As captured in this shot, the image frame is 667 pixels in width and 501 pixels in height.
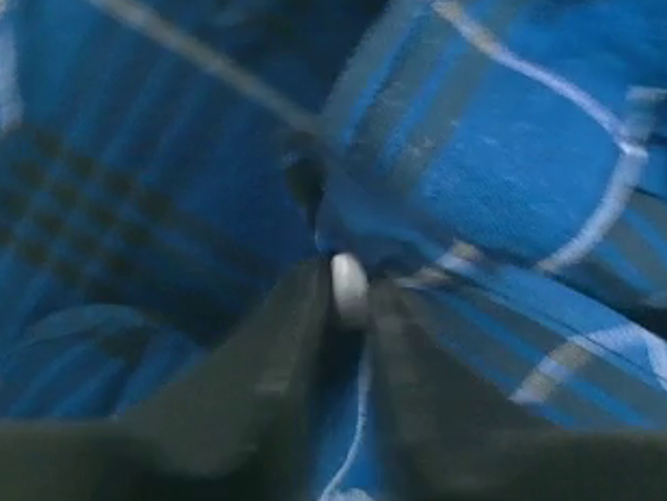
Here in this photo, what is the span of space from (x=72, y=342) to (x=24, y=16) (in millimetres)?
82

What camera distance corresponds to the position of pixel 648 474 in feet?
0.108

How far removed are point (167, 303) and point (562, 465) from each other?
194 millimetres

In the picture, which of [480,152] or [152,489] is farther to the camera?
[480,152]

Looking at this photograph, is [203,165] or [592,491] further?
[203,165]

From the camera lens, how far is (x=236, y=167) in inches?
8.29

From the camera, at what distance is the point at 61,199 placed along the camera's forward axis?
213 millimetres

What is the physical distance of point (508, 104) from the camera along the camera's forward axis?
17.2cm

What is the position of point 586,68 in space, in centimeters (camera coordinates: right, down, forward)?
(5.4, -3.9, 17.7)

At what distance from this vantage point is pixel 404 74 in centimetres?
16.8

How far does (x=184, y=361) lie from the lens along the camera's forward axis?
0.700ft

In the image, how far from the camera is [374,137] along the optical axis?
0.552 feet

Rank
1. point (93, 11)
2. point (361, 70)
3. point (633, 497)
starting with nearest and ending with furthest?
1. point (633, 497)
2. point (361, 70)
3. point (93, 11)

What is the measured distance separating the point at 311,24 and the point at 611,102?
0.228 ft

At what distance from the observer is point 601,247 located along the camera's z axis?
0.617 ft

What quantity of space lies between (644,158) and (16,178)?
0.497 ft

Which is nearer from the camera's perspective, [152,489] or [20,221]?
[152,489]

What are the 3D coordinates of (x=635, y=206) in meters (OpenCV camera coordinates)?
(0.069, -0.010, 0.192)

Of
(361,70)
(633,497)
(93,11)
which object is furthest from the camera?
(93,11)

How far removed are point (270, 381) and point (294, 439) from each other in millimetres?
13

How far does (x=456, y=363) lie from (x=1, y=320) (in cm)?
16.0

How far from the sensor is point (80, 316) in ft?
0.714

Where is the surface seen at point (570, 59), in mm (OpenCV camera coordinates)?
(50, -40, 176)
